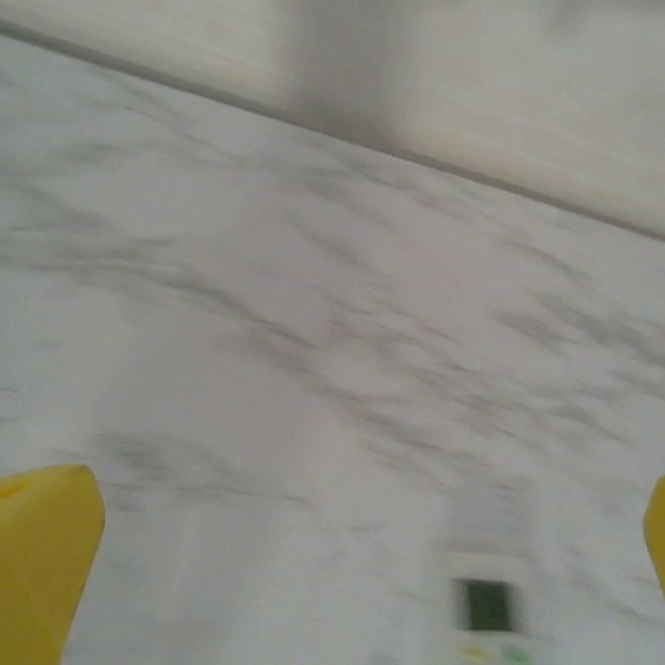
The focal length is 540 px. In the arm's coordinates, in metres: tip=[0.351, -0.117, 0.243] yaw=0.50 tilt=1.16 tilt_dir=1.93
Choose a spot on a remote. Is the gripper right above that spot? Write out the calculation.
Remote: at (489, 615)
Spot straight below the gripper: (230, 635)
Gap right in the image ≈ 0.150 m
Gap up in the image ≈ 0.017 m
Image right, in the arm's axes = (cos(yaw), sin(yaw)) = (cos(0.50), sin(0.50)) = (0.878, 0.479)
Image up, in the arm's axes = (-sin(yaw), cos(yaw)) = (-0.479, 0.878)
Move = gap right × image right + gap up × image up = 0.150 × (0.878, 0.479) + 0.017 × (-0.479, 0.878) = (0.124, 0.087) m
Goal = tip + move = (0.351, -0.117) + (0.124, 0.087) = (0.475, -0.030) m
Distance to move = √(0.124² + 0.087²) = 0.151 m
Lined up (within 0.02 m)? 0.151 ≥ 0.02, so no
